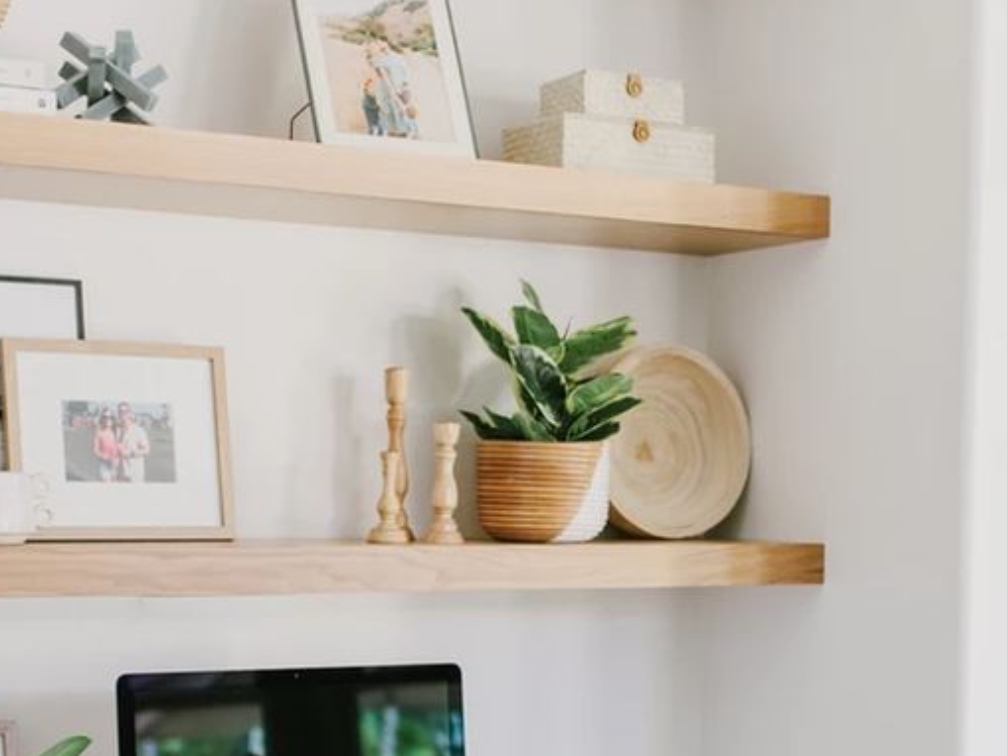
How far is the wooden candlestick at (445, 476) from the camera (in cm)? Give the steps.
Edges: (443, 421), (442, 545)
Physical size ~ 17.1 cm
Size in the image = sqrt((443 - 442)**2 + (545 - 421)**2) = 124 px
Focal length ~ 2010 px
Distance from the camera = focal length * physical size / size in the image = 2010 * 17.1 / 124 = 277.2 cm
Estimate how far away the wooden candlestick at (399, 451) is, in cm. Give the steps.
Edges: (399, 366), (404, 540)
Physical size ~ 23.9 cm
Size in the image = sqrt((404 - 399)**2 + (540 - 366)**2) = 174 px
Distance from the camera = focal length * physical size / size in the image = 2010 * 23.9 / 174 = 276.1 cm
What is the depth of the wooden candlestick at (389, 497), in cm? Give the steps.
Edges: (389, 449), (389, 545)
Physical size ~ 13.0 cm
Size in the image = 545 - 449 = 96 px
Distance from the camera = focal length * physical size / size in the image = 2010 * 13.0 / 96 = 272.2 cm
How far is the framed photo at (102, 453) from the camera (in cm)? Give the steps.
Edges: (5, 440), (227, 440)
Physical size ~ 28.6 cm
Size in the image = 227 - 5 = 222 px
Distance from the camera = focal length * physical size / size in the image = 2010 * 28.6 / 222 = 258.9 cm
